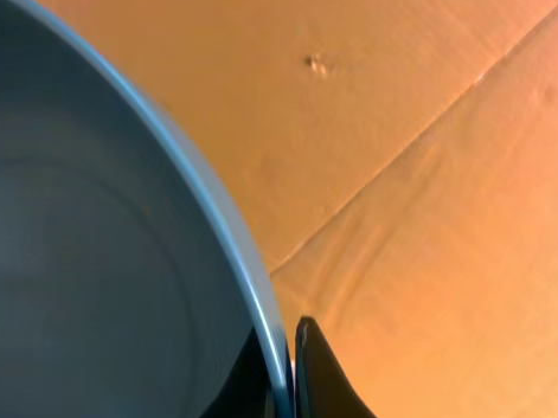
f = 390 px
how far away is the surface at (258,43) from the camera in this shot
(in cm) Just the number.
32.4
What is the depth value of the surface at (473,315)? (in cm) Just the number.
42.4
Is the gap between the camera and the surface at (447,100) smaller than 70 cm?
yes
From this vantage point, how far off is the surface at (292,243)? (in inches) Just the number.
16.4
